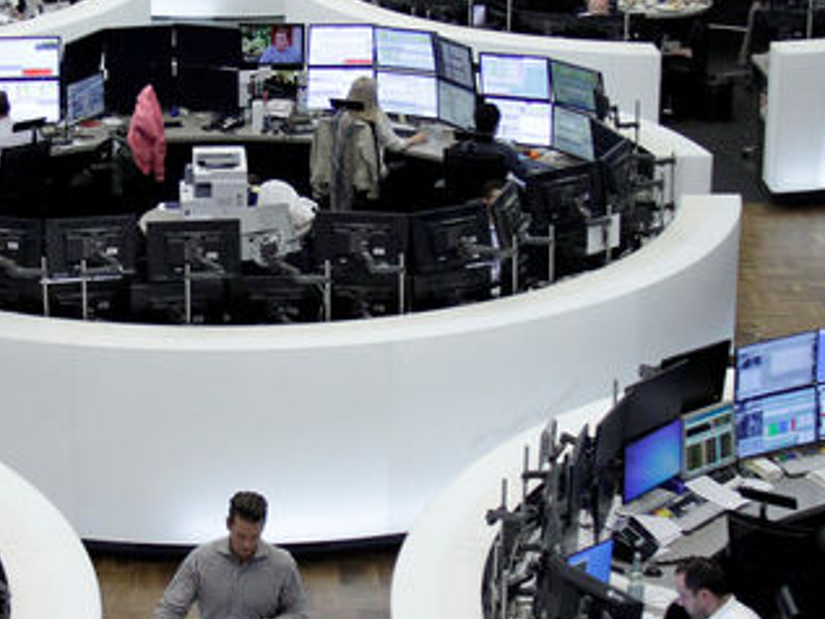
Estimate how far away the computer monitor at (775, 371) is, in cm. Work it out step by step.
Opposite edges: (734, 375), (816, 358)
True size: about 32.1 cm
Size in pixels = sqrt((816 - 734)^2 + (375 - 358)^2) = 84 px
Focal length: about 2340 px
Distance from the camera = focal length * true size / size in pixels = 2340 * 32.1 / 84 = 894.2 cm
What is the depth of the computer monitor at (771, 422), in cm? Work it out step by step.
Opposite edges: (734, 431), (818, 415)
True size: about 33.3 cm
Size in pixels = sqrt((818 - 734)^2 + (431 - 415)^2) = 86 px
Distance from the camera = focal length * true size / size in pixels = 2340 * 33.3 / 86 = 906.1 cm
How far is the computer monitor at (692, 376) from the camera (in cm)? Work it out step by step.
Opposite edges: (658, 372), (732, 348)
True size: about 29.5 cm
Size in pixels = sqrt((732 - 658)^2 + (372 - 348)^2) = 78 px
Distance from the camera = focal length * true size / size in pixels = 2340 * 29.5 / 78 = 885.0 cm
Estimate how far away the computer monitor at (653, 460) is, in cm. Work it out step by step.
Opposite edges: (682, 419), (625, 501)
True size: about 37.1 cm
Size in pixels = sqrt((682 - 625)^2 + (501 - 419)^2) = 100 px
Distance from the camera = focal length * true size / size in pixels = 2340 * 37.1 / 100 = 868.1 cm
